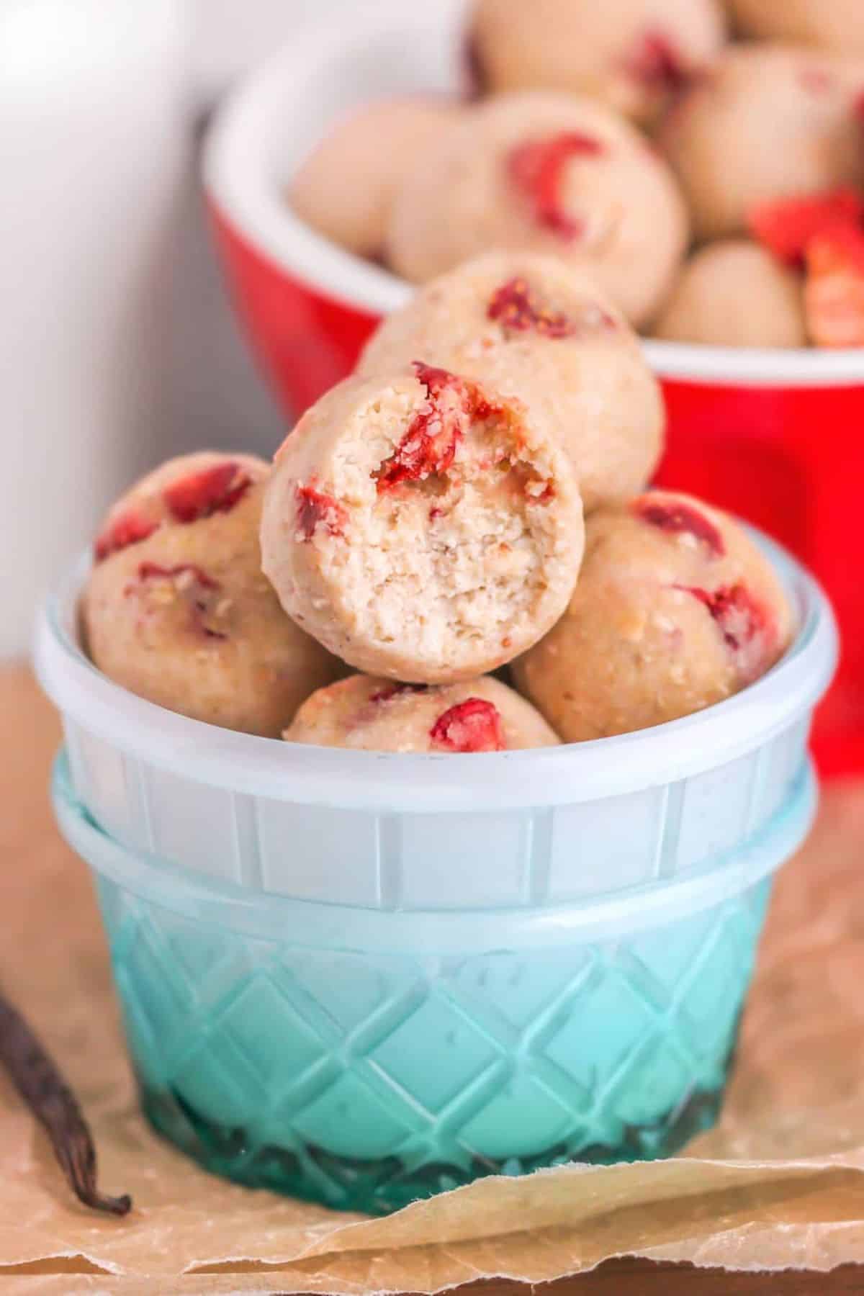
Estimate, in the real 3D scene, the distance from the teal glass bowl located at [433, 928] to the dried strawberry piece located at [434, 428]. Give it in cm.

6 centimeters

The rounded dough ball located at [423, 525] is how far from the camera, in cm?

28 centimeters

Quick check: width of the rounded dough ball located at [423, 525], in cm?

4 centimeters

